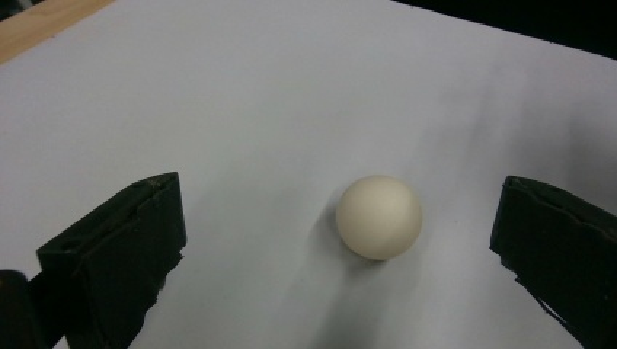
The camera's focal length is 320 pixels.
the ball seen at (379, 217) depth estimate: 13.3 centimeters
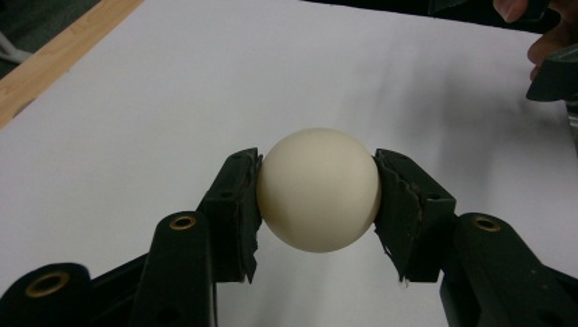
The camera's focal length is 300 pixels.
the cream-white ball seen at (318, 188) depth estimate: 7.1 centimeters
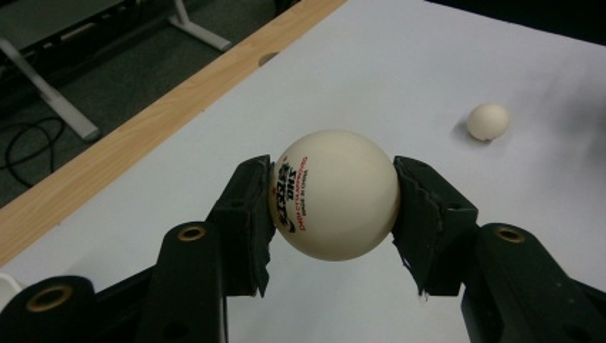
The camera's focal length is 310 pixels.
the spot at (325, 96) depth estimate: 40.3 centimeters
